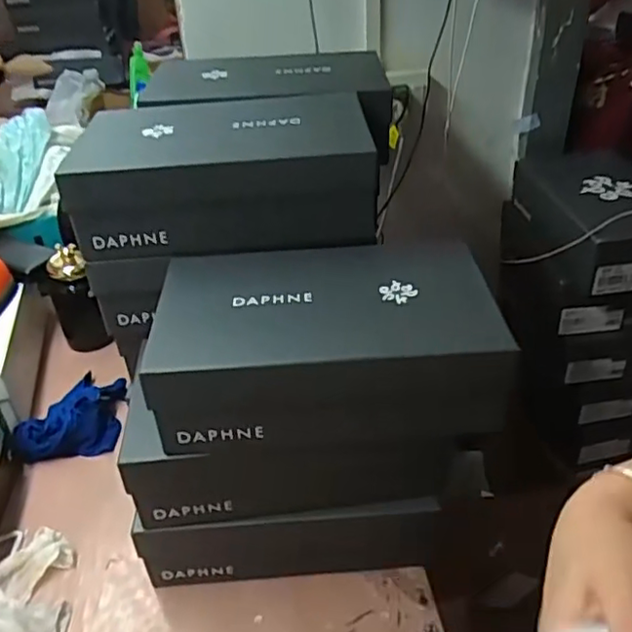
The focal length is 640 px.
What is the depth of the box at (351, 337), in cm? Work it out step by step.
Opposite edges: (138, 373), (519, 349)
Actual size ≈ 35.2 cm
Apparent size = sqrt((519 - 138)^2 + (373 - 349)^2) = 382 px
Depth = focal length * actual size / apparent size = 640 * 35.2 / 382 = 59.0 cm
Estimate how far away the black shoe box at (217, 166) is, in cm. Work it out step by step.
Opposite edges: (58, 188), (379, 166)
Actual size ≈ 34.2 cm
Apparent size = sqrt((379 - 58)^2 + (188 - 166)^2) = 322 px
Depth = focal length * actual size / apparent size = 640 * 34.2 / 322 = 68.0 cm
